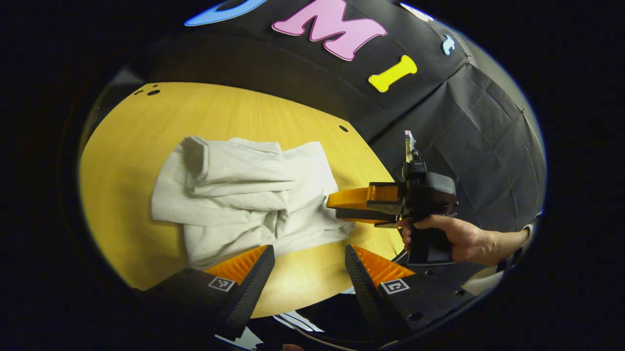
nearest to cam (the point at (207, 91)|the point at (384, 126)): the point at (207, 91)
depth margin the point at (374, 99) over the point at (332, 148): 17.7 cm
deeper of the point at (225, 265) and the point at (257, 72): the point at (257, 72)
range to the point at (252, 260): 10.2 cm
